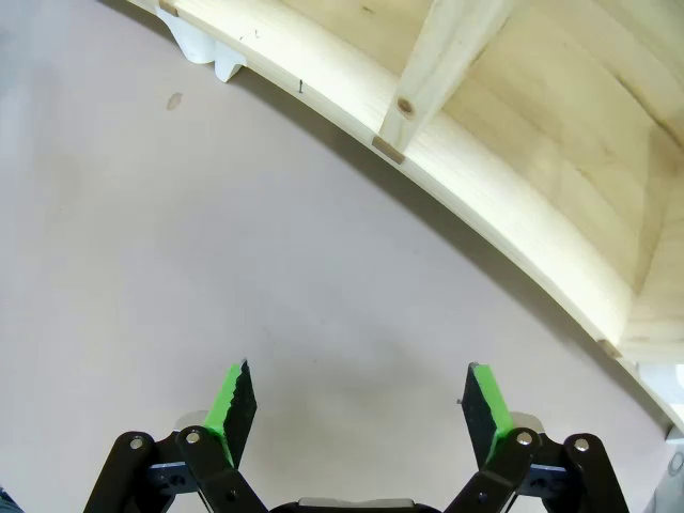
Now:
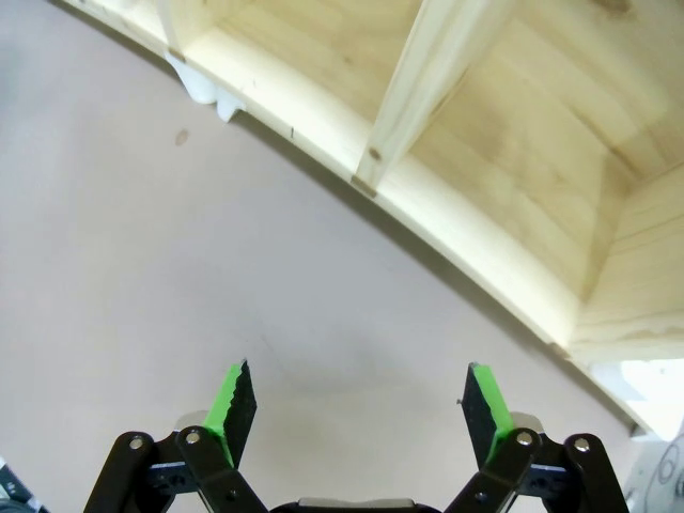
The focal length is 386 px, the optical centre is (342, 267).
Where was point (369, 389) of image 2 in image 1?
[390, 392]
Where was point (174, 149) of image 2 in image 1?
[165, 114]
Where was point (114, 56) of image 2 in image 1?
[104, 20]
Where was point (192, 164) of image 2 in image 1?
[186, 130]
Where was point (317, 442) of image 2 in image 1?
[329, 454]
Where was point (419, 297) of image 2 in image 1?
[449, 285]
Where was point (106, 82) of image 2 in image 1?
[94, 47]
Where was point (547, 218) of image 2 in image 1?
[597, 195]
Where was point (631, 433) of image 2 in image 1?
[666, 435]
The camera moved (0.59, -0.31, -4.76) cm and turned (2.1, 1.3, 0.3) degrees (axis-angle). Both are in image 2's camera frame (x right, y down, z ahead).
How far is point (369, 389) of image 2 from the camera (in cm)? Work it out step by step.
Match in image 1: (390, 392)
Lens distortion: small
Without the rotation = (390, 392) rotated by (-2.1, -1.3, -0.3) degrees = (382, 407)
Disparity in y = 407 − 389 = 18 px
Pixels from centre = 407 − 267 = 140 px
Depth = (focal length × move down − pixels from centre × move ahead) ÷ disparity = (386 × (-0.31) − 140 × (-4.76)) ÷ 18 = (-119.66 − (-666.4)) ÷ 18 = 546.74 ÷ 18 = 30.4 cm
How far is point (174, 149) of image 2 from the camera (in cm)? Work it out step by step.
Match in image 1: (165, 114)
Lens distortion: too large to triangulate
Depth by eye ≈ 31.0 cm
